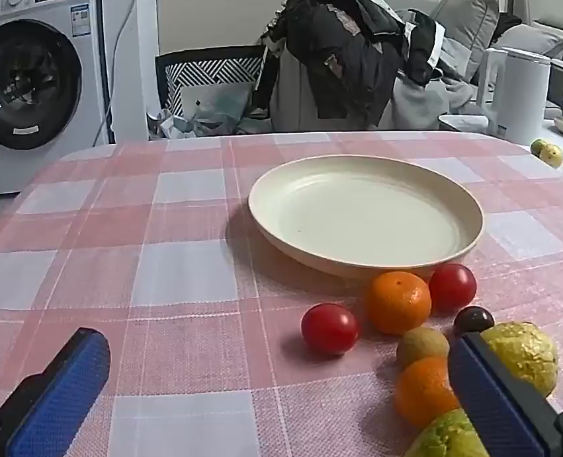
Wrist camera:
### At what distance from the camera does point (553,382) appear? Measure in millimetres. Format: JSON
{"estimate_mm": 160}

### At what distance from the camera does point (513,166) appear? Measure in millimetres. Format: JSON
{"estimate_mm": 485}

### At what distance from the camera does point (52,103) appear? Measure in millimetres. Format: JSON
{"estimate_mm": 1288}

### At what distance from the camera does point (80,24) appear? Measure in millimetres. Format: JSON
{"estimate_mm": 1174}

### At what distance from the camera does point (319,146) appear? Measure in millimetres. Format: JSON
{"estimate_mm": 529}

